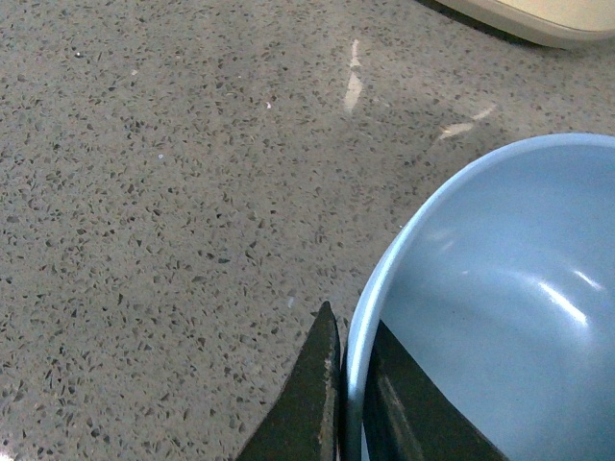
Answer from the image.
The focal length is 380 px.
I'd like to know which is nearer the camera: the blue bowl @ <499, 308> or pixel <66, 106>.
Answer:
blue bowl @ <499, 308>
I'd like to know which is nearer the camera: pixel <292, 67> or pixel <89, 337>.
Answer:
pixel <89, 337>
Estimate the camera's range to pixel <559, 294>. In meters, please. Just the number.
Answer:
0.129
